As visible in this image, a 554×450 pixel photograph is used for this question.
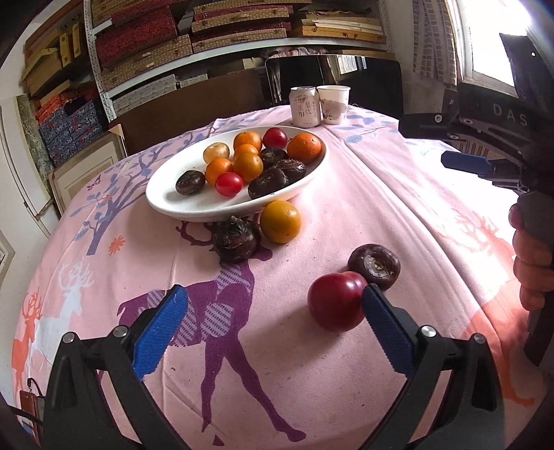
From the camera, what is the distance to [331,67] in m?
0.93

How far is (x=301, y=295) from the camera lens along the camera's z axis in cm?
15.5

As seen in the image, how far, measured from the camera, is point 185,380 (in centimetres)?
11.2

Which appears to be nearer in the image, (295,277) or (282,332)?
(282,332)

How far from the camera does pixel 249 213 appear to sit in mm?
200

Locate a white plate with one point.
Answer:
[166,204]

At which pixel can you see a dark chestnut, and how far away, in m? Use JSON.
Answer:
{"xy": [237, 239], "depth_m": 0.176}

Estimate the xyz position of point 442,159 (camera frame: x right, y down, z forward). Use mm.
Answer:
(173, -71, 160)

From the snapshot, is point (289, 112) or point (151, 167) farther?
point (289, 112)

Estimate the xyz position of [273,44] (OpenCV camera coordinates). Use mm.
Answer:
(-6, -1037, 872)

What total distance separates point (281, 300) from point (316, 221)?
0.09 meters

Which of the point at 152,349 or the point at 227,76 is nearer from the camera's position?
the point at 152,349

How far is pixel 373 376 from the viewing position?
0.320 feet

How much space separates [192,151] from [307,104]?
0.817ft

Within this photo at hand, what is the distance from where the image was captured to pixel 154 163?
424mm

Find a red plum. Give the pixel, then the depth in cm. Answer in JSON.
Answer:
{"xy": [334, 301], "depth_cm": 11.3}

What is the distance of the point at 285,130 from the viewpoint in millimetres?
342

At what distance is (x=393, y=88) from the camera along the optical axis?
3.423ft

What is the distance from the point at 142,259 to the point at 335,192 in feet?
0.77
